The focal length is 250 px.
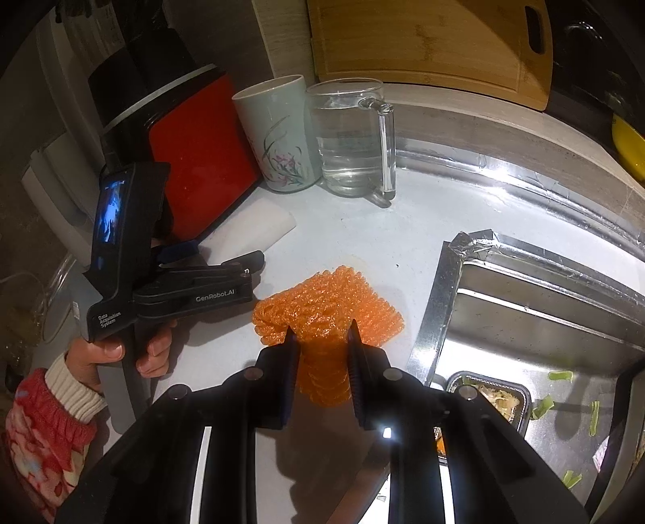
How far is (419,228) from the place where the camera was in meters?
0.24

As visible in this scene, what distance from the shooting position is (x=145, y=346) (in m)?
0.15

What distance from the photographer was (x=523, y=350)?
0.888 feet

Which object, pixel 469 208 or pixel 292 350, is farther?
pixel 469 208

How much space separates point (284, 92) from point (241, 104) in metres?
0.05

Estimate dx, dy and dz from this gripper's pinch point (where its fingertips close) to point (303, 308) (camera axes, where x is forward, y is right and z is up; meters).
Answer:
(0.009, -0.011, 0.012)

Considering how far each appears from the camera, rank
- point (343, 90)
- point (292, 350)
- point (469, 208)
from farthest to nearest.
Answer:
point (469, 208)
point (343, 90)
point (292, 350)

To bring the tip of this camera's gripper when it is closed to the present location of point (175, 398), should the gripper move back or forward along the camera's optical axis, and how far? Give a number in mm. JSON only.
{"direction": "back", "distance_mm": 68}

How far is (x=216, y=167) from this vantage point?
266 mm

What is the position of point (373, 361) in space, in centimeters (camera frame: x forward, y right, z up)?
(8.5, 1.9, -3.6)

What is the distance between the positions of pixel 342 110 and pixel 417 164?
0.412 feet

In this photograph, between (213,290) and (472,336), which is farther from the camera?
(472,336)

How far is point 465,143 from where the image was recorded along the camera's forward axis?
0.782ft

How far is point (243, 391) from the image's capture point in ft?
0.22

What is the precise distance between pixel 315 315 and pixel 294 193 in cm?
21.5

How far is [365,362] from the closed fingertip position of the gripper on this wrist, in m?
0.05

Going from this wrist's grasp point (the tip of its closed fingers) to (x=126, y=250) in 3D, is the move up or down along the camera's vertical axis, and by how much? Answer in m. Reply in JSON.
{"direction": "up", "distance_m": 0.045}

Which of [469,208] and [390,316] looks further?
[469,208]

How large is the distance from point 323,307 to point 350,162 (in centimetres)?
19.7

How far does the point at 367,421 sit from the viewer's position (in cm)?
6.4

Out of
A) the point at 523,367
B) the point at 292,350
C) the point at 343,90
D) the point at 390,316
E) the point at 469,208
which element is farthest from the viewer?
the point at 523,367

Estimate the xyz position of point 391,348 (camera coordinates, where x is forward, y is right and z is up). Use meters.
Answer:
(0.172, 0.052, -0.061)

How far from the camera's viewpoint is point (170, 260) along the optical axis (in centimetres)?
22.1

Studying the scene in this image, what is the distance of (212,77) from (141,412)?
1.185 ft

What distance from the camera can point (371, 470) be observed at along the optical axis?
12.0 centimetres

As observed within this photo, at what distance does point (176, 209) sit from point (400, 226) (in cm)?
24.7

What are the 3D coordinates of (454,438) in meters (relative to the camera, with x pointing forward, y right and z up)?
(0.053, 0.040, -0.052)
